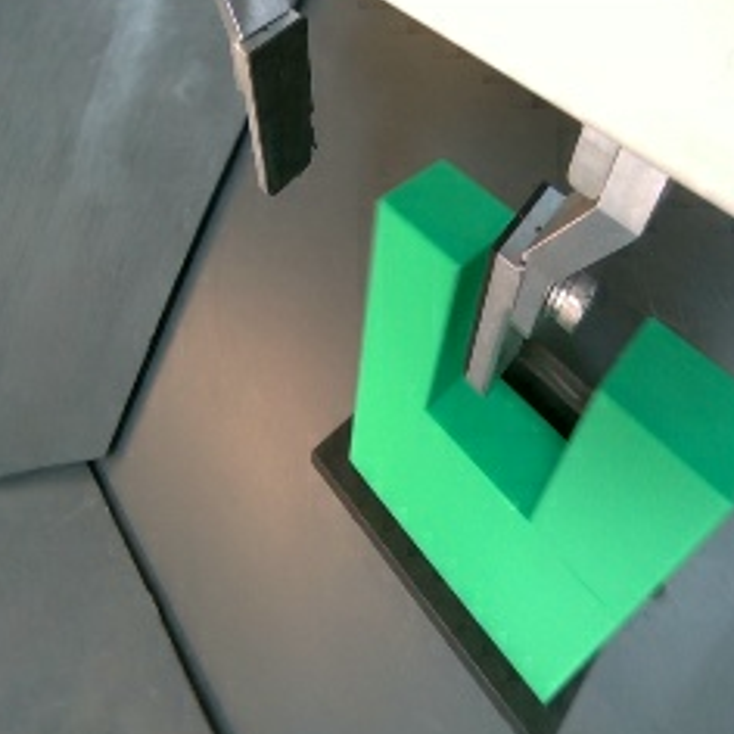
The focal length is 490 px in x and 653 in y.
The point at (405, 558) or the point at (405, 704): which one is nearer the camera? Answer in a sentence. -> Between the point at (405, 558) and the point at (405, 704), the one closer to the camera is the point at (405, 558).
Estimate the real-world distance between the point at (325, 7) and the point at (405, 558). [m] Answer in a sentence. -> Measured point to point, the point at (325, 7) and the point at (405, 558) are 0.229 m apart.
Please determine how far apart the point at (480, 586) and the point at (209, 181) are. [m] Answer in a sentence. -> Taking depth into account, the point at (480, 586) and the point at (209, 181) are 0.231 m apart.
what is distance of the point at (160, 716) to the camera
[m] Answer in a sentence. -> Judging by eye, the point at (160, 716) is 0.273 m from the camera.
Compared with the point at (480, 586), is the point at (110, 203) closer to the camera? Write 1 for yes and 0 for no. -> 0
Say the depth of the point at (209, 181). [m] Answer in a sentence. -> The photo places the point at (209, 181) at a depth of 0.293 m.
